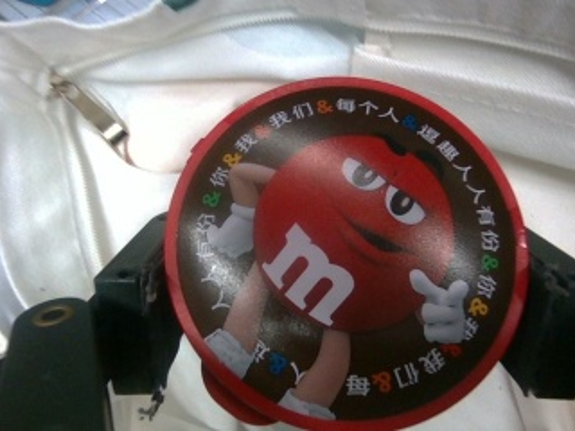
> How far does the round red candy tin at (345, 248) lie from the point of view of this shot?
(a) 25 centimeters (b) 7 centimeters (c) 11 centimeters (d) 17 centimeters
b
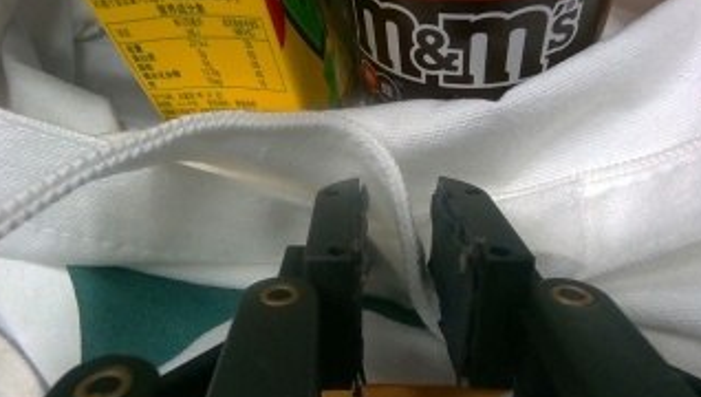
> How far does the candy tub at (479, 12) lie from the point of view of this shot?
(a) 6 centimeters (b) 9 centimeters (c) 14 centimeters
b
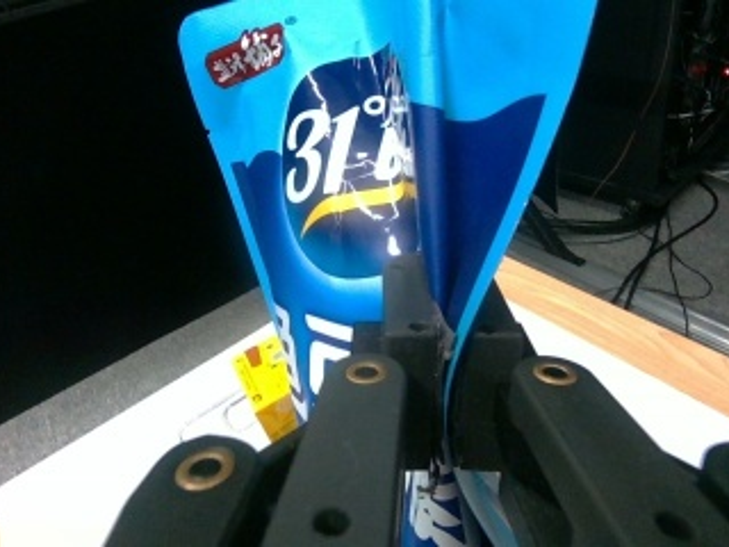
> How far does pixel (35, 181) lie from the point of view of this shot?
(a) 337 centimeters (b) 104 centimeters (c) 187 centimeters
b
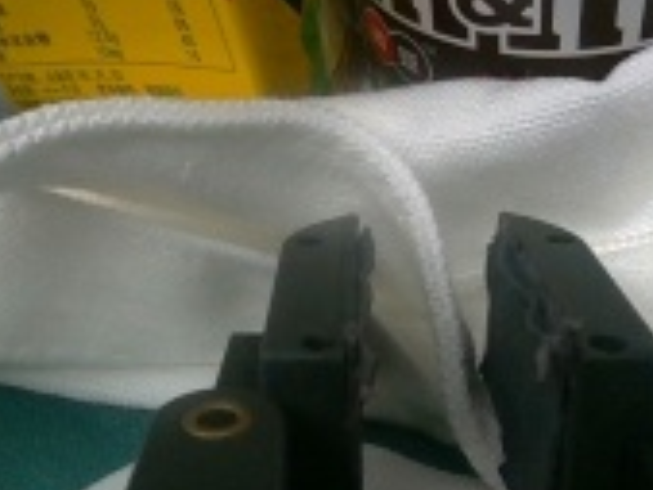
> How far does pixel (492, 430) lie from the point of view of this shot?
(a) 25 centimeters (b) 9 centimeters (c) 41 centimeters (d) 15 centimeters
b
